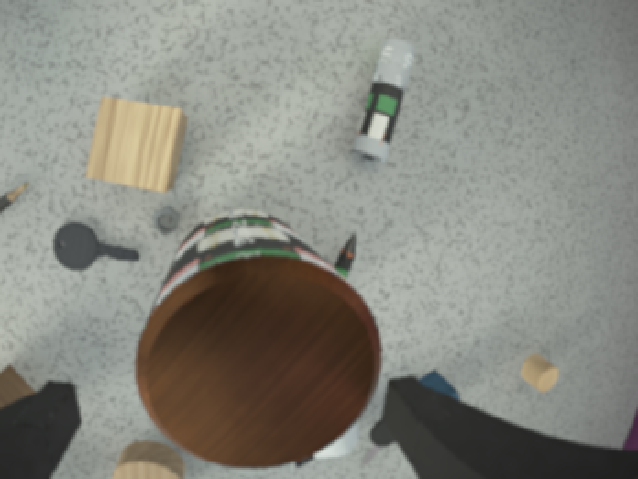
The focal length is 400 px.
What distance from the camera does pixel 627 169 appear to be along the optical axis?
27.8cm

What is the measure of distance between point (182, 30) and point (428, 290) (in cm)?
20.5

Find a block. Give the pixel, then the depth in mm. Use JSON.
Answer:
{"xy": [136, 144], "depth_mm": 153}

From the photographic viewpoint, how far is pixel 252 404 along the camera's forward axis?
10.8 cm

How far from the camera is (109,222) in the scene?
18.9 cm

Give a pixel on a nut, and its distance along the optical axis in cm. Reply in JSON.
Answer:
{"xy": [156, 221], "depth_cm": 18.9}

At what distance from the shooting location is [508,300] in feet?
0.86

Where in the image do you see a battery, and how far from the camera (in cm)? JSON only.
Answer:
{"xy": [384, 100], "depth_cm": 19.6}

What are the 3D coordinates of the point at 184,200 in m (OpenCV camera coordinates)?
(-0.069, -0.020, 0.197)

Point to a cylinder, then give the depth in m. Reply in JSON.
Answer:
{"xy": [149, 474], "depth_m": 0.200}

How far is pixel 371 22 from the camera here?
8.02 inches

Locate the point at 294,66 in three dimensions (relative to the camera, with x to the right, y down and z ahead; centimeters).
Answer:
(-1.1, -9.0, 19.8)

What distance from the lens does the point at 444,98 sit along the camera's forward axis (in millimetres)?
223

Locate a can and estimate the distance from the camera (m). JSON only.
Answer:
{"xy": [255, 347], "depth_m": 0.105}

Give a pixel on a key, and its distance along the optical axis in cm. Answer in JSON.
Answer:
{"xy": [85, 248], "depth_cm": 18.6}

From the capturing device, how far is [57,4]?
0.16 metres

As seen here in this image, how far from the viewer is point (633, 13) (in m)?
0.26
